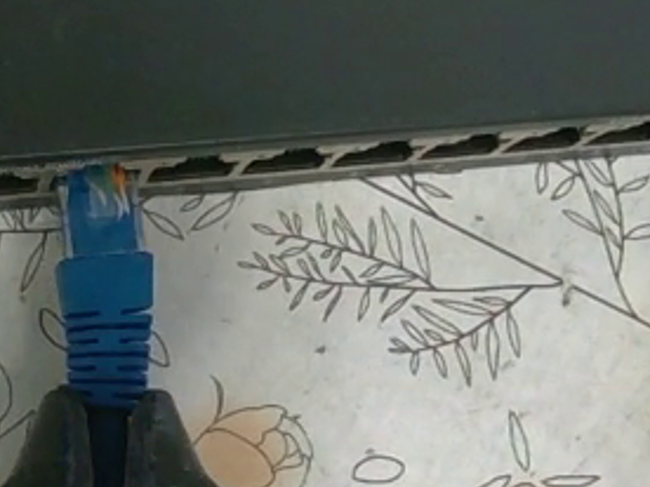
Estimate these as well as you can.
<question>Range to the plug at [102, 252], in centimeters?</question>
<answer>Roughly 13 cm from the viewpoint.</answer>
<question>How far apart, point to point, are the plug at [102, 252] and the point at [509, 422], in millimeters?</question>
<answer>They're about 75 mm apart.</answer>
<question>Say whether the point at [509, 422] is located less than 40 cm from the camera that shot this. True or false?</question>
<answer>True</answer>
